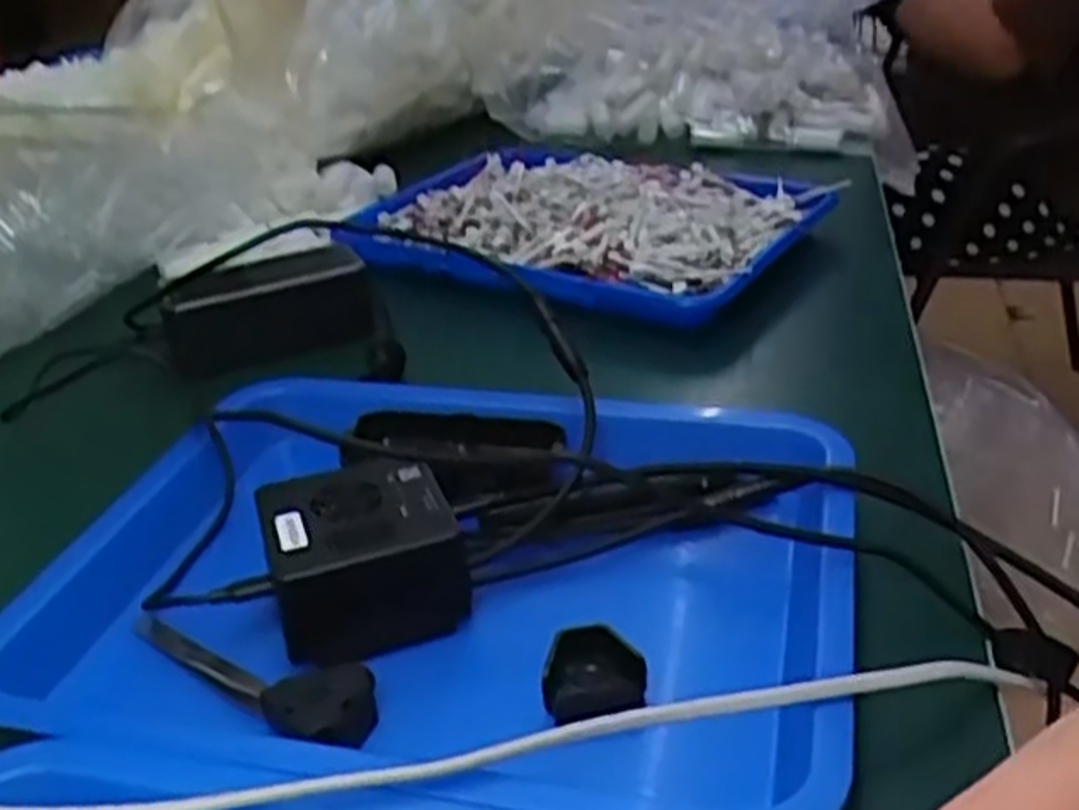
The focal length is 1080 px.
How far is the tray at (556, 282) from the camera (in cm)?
78.8
